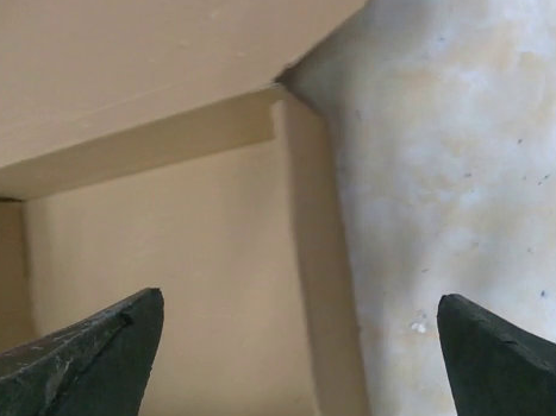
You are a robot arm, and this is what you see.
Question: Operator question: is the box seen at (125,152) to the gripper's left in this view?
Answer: Yes

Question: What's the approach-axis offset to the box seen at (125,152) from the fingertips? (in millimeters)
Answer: Approx. 140 millimeters

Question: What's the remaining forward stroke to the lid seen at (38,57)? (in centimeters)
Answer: Approx. 20.2 centimeters

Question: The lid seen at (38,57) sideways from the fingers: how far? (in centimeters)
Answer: Left by 16.7 centimeters

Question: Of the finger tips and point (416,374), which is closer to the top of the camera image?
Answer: The finger tips

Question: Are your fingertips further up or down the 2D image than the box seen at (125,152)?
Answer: Down

